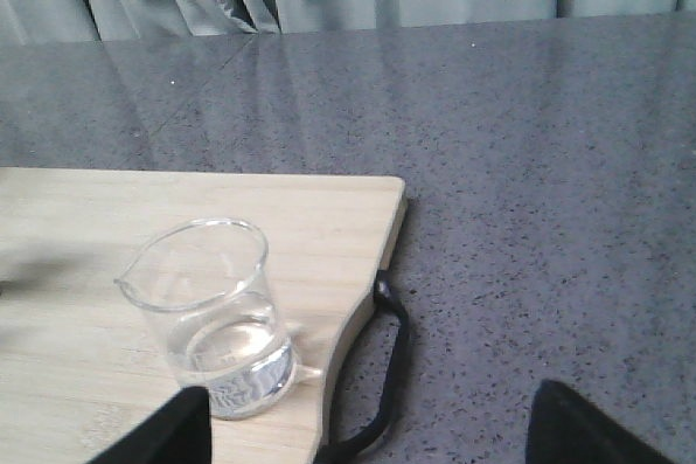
How far does the arm still need to advance before the fingertips are even with the wooden board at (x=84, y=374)?
11.6 centimetres.
So is the wooden board left of the fingers, or right of them?
Left.
